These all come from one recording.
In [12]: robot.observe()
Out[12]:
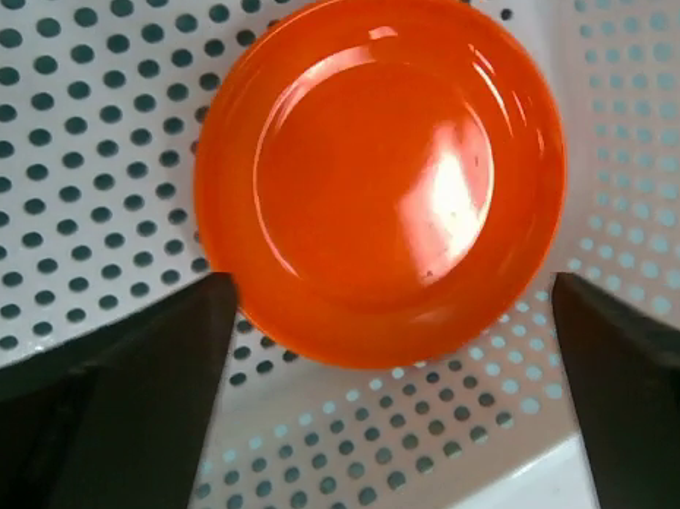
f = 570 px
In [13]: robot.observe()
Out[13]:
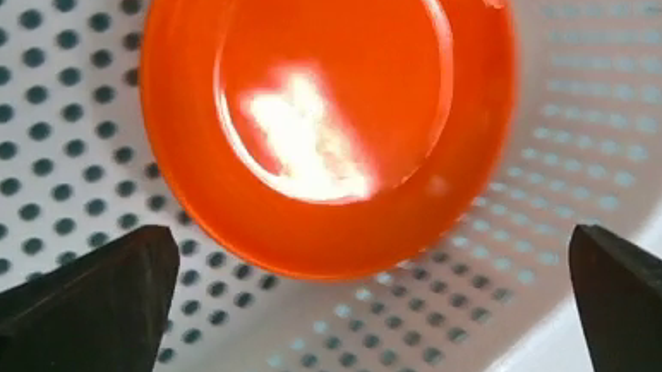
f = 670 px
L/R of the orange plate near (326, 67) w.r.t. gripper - left
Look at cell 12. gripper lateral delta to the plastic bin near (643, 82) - right: 3.8 in
